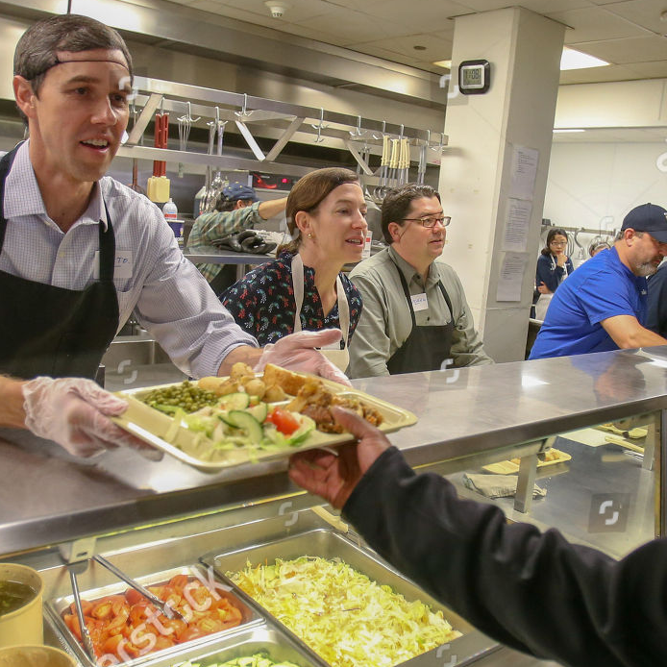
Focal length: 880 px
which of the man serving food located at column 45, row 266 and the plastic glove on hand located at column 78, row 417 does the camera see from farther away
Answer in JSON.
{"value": "man serving food"}
